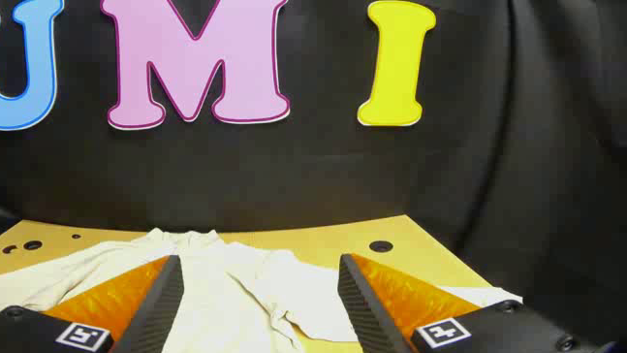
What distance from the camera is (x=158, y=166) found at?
583 mm

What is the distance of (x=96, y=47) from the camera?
415mm

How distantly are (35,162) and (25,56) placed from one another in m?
0.268

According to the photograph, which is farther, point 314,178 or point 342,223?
point 342,223

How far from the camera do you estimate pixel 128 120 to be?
0.498 m

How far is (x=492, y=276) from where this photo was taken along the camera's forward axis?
2.564 feet

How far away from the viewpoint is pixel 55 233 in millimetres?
570

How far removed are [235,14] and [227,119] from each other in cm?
23.1

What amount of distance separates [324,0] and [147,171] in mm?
545

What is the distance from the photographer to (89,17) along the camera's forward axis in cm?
38.4

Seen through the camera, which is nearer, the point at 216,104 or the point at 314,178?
the point at 216,104

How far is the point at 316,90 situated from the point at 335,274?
0.421 metres

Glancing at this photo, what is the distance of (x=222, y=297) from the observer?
19.72 inches

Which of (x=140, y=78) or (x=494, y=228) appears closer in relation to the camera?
(x=140, y=78)

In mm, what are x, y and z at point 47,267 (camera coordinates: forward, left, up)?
(434, 513, -247)

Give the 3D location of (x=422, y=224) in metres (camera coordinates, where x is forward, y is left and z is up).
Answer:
(0.874, -0.322, -0.168)

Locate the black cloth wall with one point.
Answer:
(555, 87)

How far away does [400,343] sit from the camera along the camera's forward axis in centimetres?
8.5
